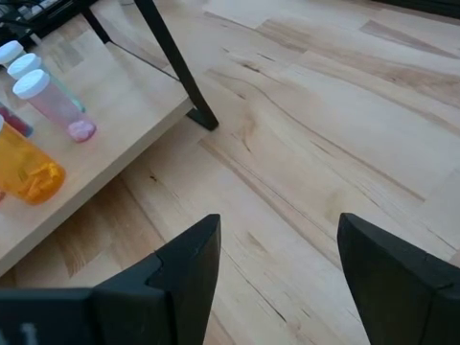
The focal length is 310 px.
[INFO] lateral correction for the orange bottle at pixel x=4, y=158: left
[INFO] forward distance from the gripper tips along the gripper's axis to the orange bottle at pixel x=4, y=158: 11 cm
